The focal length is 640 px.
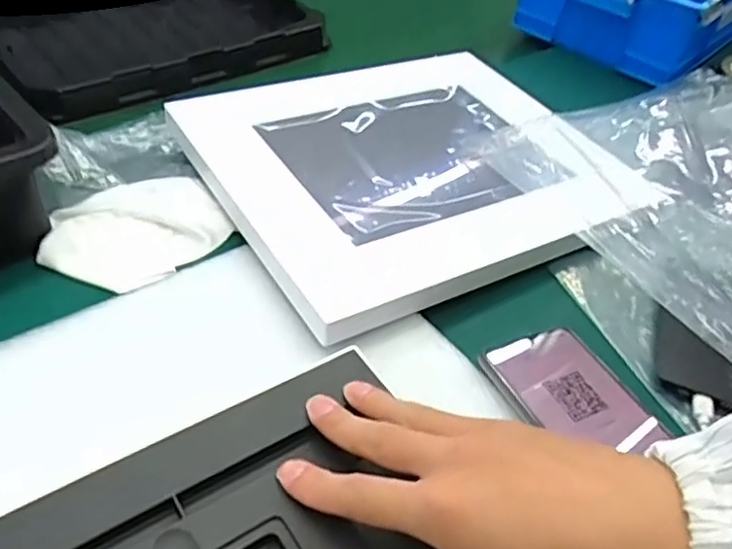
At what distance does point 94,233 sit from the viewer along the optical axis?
41.6cm

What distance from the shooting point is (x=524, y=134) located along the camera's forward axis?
0.52 m

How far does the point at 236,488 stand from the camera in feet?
0.90

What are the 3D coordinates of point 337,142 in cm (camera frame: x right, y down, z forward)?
(-2.2, -10.2, 49.5)

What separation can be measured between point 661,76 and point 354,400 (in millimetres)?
518

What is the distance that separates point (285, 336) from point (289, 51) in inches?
14.75

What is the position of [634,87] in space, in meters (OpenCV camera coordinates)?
(0.278, -0.194, 0.664)

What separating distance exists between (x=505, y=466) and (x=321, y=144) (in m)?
0.32

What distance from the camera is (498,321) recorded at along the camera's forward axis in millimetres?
414

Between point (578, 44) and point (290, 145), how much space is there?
0.38m

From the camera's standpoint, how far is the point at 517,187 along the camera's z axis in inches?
18.27

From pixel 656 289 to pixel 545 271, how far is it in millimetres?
72

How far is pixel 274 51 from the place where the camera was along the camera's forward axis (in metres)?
0.63

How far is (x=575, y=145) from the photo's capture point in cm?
50.6

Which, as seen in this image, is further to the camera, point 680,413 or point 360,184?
point 360,184

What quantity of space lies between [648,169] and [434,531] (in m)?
0.43

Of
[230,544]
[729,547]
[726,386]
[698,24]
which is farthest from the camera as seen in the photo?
[698,24]

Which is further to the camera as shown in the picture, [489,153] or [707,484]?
[489,153]

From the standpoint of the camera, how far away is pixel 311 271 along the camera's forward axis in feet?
1.26

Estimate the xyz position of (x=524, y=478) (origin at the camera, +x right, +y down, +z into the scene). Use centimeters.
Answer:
(5.5, 7.1, 22.1)

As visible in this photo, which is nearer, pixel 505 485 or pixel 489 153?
pixel 505 485

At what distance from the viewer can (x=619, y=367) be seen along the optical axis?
390 mm

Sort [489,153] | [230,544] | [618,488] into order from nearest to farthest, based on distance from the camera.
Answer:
[618,488] < [230,544] < [489,153]
